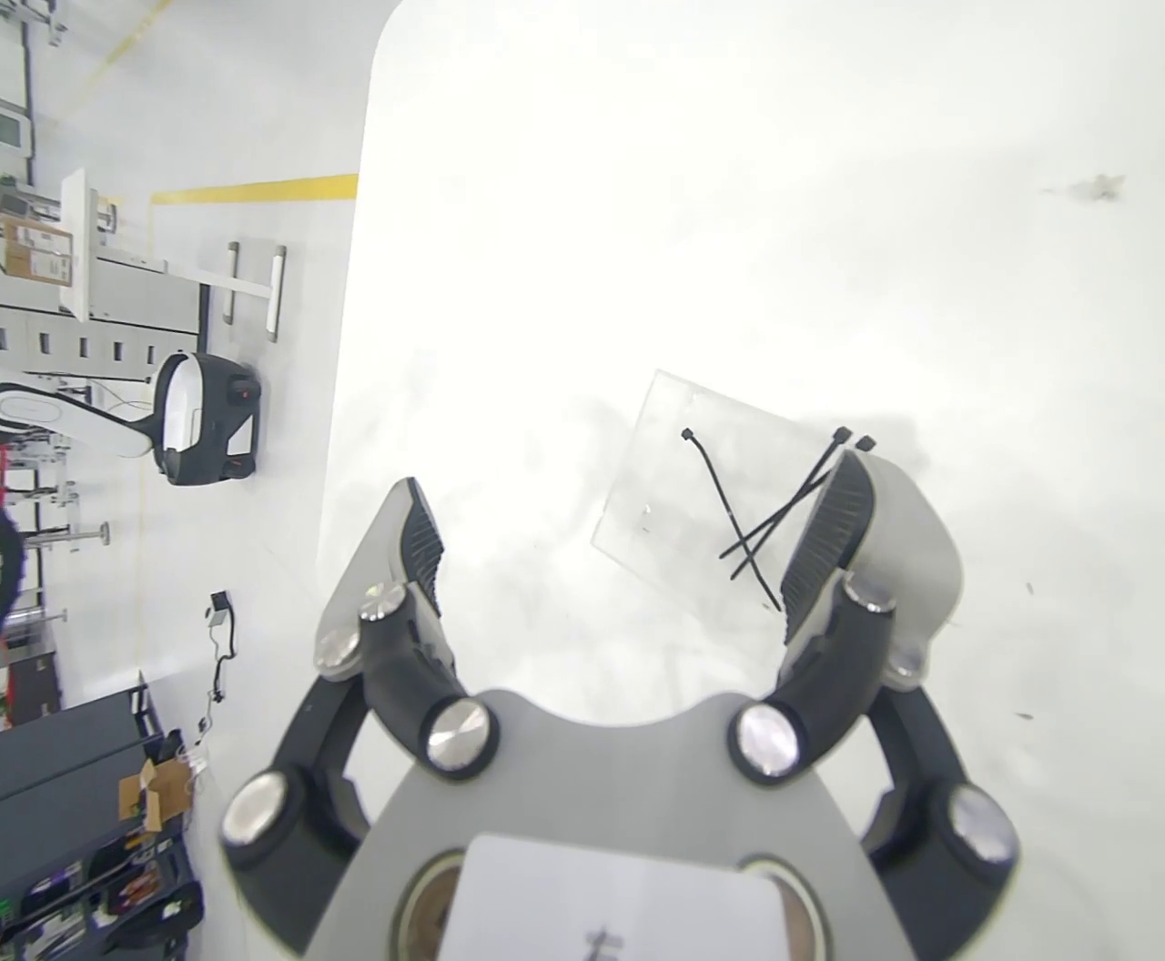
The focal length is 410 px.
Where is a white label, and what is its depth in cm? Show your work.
Pixel: (603, 895)
Endpoints: (453, 898), (806, 898)
Apparent span = 806 - 453 = 353 px
Physical span ≈ 3.8 cm
Distance = focal length * physical span / apparent span = 410 * 3.8 / 353 = 4.4 cm
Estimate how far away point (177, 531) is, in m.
2.935
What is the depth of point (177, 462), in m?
1.977
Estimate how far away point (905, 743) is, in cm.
7.0
